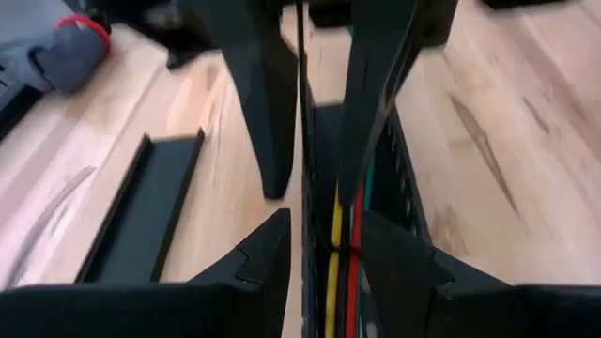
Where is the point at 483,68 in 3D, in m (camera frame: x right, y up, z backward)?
(0.141, 0.081, -0.236)

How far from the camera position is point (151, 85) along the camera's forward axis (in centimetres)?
32.0

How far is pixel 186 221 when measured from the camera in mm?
208

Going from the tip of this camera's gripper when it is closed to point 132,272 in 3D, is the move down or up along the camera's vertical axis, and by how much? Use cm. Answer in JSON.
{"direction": "down", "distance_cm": 4.4}

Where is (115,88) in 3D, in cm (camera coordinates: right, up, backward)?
(-20.5, 9.1, -33.0)

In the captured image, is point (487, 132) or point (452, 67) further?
point (452, 67)

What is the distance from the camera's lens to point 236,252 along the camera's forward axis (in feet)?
0.235

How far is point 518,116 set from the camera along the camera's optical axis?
0.201 meters

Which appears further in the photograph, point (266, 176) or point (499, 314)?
point (266, 176)

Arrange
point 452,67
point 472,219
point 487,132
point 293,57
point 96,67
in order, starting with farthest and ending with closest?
point 96,67
point 452,67
point 487,132
point 472,219
point 293,57

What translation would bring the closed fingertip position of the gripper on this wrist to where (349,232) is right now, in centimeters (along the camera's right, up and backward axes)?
(1.5, -1.4, -5.6)

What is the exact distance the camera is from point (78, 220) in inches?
8.91

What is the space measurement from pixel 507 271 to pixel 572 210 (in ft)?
0.169

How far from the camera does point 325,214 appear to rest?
0.573 feet

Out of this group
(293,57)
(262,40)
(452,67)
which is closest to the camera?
(262,40)

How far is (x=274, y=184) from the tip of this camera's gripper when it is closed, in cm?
2.5

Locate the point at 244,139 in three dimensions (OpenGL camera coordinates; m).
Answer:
(-0.047, 0.026, -0.243)

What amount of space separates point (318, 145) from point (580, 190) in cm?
15.0

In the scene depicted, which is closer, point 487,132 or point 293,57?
point 293,57

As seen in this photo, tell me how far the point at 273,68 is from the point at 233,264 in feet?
0.256

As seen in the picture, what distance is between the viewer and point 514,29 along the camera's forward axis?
25.7 centimetres

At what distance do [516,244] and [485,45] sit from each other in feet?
0.586

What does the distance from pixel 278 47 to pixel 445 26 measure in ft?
0.216

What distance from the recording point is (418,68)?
25.0 cm

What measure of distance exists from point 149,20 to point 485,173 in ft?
0.653

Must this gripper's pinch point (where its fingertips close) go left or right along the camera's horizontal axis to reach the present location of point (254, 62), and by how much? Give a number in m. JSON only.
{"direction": "left", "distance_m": 0.027}

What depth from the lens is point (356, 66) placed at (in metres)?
0.098
